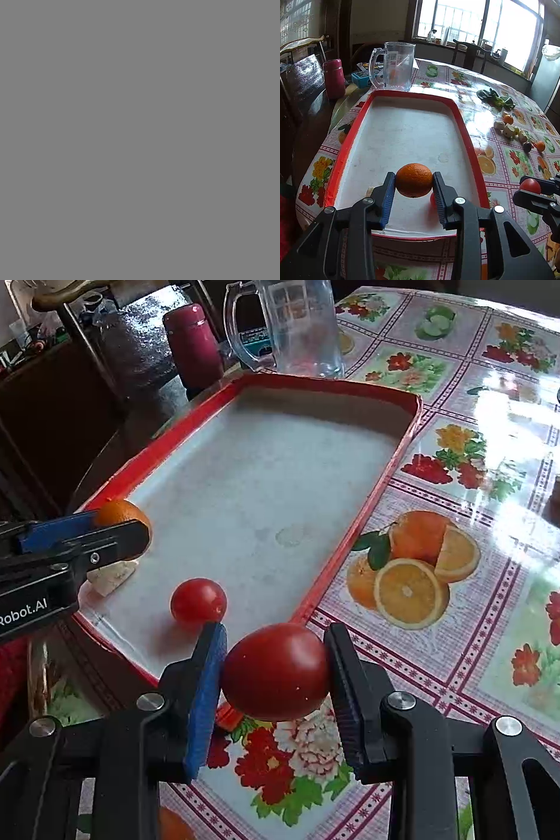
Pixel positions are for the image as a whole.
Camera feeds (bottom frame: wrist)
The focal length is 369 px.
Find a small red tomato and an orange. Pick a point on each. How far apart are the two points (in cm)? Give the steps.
Small red tomato: at (199, 599), depth ≈ 19.9 cm
Orange: at (120, 513), depth ≈ 19.5 cm
Gap across the image ≈ 6.6 cm
Depth gap = 19.9 − 19.5 = 0.4 cm
Total distance = √(gap across the image² + depth gap²) = √(6.6² + 0.4²) = 6.6 cm
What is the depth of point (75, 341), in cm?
58.9
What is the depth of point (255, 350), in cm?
46.1
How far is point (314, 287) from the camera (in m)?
0.307
